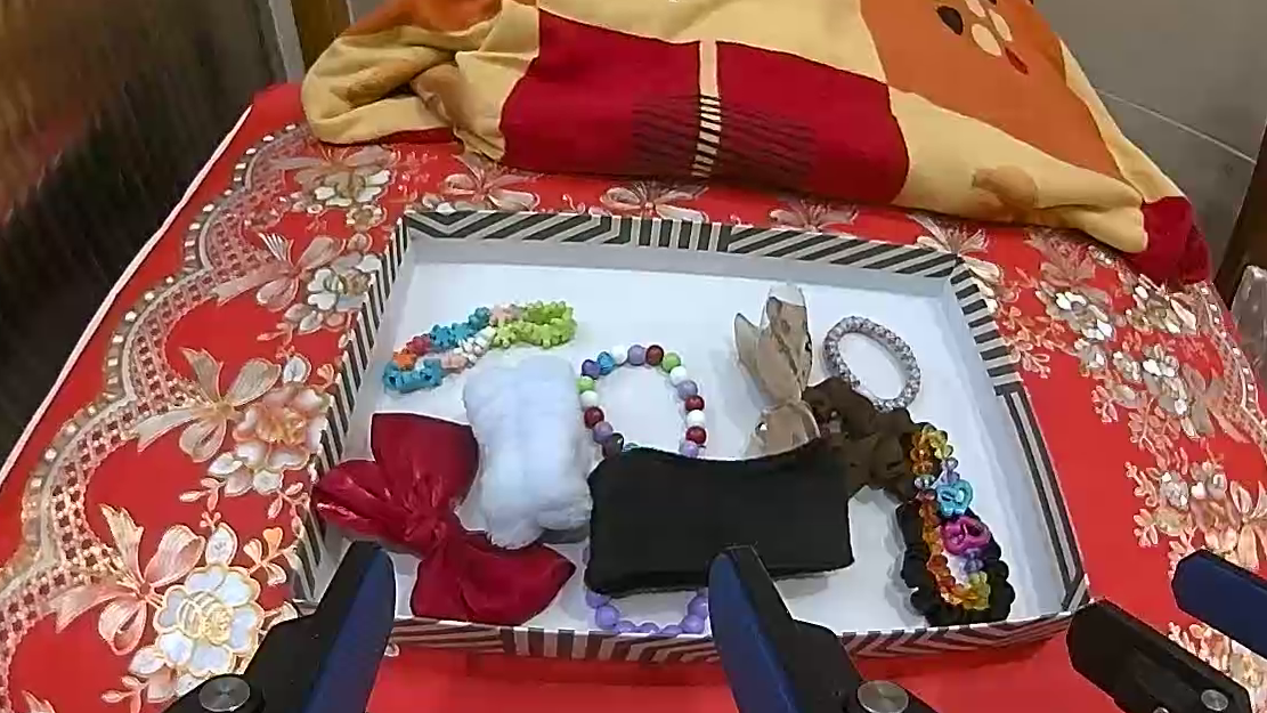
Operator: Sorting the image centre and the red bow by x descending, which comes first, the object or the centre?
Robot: the centre
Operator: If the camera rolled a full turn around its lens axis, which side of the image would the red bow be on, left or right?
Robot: left
